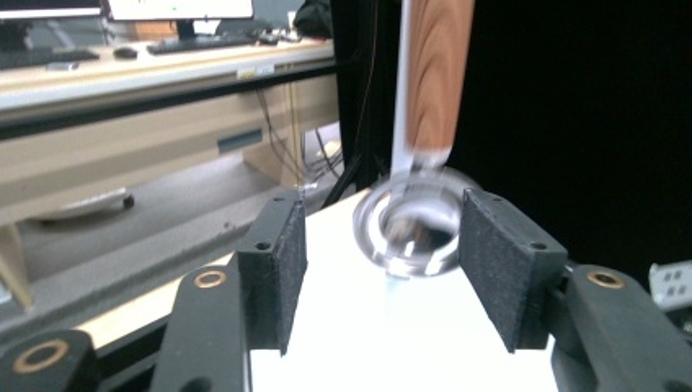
**How do the surface at (98,335) and the surface at (70,267) compare, which is closer to the camera?**
surface at (98,335)

**Give the depth of the surface at (199,61) relative to the camera. I need it in meters. Leave out the unit.**
1.33

**The surface at (31,35) and the surface at (524,35): which one is nearer to the camera?**
surface at (524,35)

**What's the depth to the surface at (203,17)? I need it in meters. Leave out the unit.**
1.55

**How far from the camera would you say the surface at (673,245) is? I need it in meters. Leave out the unit.**
0.94

